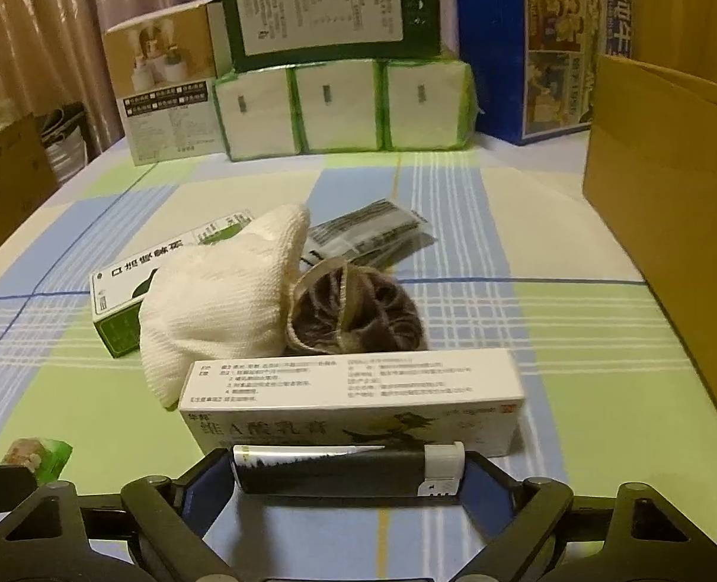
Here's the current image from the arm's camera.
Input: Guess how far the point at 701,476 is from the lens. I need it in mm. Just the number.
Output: 142
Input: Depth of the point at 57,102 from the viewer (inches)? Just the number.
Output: 52.5
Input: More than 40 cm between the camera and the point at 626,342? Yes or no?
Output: No.
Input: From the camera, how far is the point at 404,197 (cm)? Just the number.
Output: 35.2
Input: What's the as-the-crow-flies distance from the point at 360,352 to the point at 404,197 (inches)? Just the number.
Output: 8.2
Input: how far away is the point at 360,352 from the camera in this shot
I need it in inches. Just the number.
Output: 6.7
